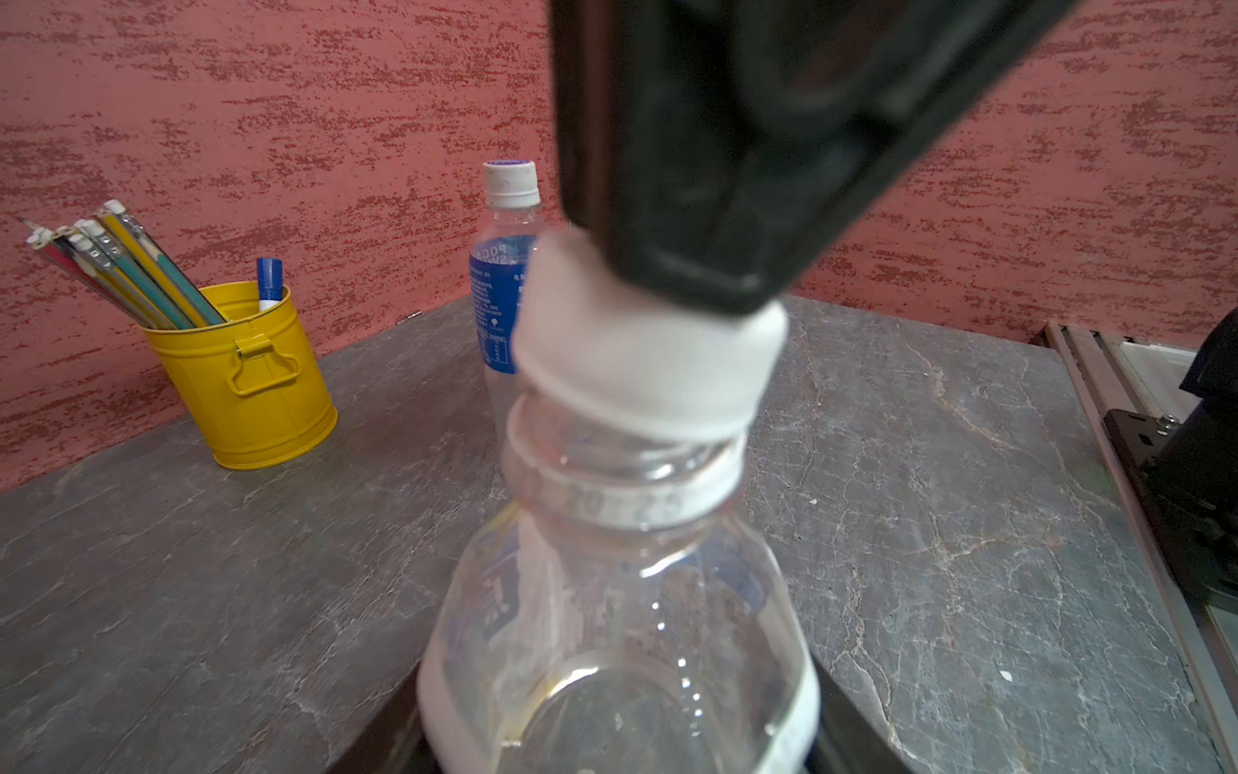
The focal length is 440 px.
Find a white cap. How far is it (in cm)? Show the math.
Location: (509, 178)
Edges: (483, 184), (537, 184)
Size in pixels = 537 - 483 = 54 px
Real size ≈ 3.0 cm
Depth = focal length * real size / size in pixels = 440 * 3.0 / 54 = 24.4 cm
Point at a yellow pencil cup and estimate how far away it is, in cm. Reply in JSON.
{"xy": [242, 366], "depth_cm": 31.1}
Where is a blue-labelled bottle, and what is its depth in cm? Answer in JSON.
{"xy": [509, 227], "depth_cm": 25.8}
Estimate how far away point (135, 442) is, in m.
0.38
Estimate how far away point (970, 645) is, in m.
0.24
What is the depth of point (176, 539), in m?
0.29
